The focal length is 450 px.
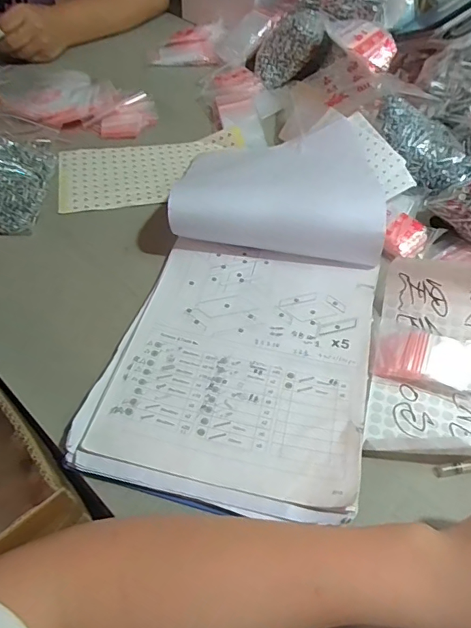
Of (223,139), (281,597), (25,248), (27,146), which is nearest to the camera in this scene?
(281,597)

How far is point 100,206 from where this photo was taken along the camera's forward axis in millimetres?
518

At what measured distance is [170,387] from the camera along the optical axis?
0.38m

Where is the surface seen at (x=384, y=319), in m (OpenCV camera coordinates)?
(0.147, 0.006, 0.444)

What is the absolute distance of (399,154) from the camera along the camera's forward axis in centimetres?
52.8

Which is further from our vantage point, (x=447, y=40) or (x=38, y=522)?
(x=447, y=40)

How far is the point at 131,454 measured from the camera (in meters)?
0.34

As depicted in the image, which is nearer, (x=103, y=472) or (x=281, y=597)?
(x=281, y=597)

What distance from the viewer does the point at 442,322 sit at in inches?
16.69

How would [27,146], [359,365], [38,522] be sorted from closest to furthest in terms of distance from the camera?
[38,522] → [359,365] → [27,146]

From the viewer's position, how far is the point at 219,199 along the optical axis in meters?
0.48

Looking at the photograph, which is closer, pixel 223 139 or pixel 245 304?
pixel 245 304

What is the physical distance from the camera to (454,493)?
0.34 meters

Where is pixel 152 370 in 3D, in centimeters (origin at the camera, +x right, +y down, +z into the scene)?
(-7.1, 4.9, 38.5)

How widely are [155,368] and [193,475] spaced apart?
99 millimetres

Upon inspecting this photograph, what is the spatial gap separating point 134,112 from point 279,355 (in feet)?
1.34

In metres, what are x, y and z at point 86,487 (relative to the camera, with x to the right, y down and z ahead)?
(-0.117, 0.137, 0.353)

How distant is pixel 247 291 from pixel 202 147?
0.26 meters

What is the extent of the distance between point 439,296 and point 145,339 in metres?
0.28

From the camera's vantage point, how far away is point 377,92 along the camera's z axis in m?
0.56

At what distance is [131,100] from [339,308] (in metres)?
0.42

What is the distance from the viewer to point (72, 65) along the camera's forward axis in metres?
0.72

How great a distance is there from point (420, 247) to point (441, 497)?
26.5 centimetres
